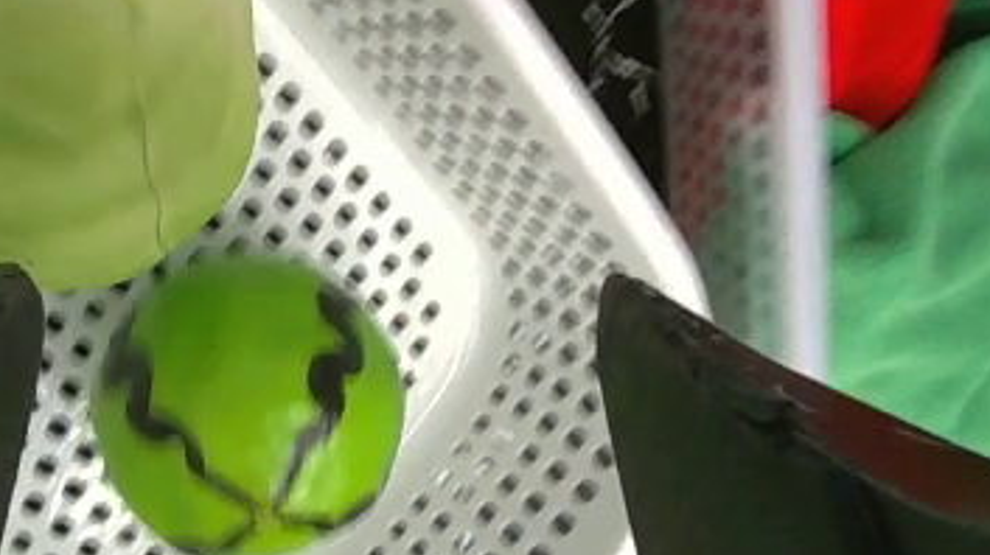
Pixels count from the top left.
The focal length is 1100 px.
Reading the image from its right edge, does the bright green ball @ (253, 405) come later than the pale cabbage ball @ (60, 57)?
A) no
B) yes
-> A)
Would the centre of the photo get closer to the pale cabbage ball @ (60, 57) if the pale cabbage ball @ (60, 57) were nudged slightly rightward?
A) no
B) yes
-> B)
Which is nearer to bumping into the bottom border of the picture: the pale cabbage ball @ (60, 57) or the bright green ball @ (253, 405)?
A) the pale cabbage ball
B) the bright green ball
-> B)
Of the two sideways gaps around the bright green ball @ (253, 405), is the gap to the left border the smaller one?
A) yes
B) no
-> A)
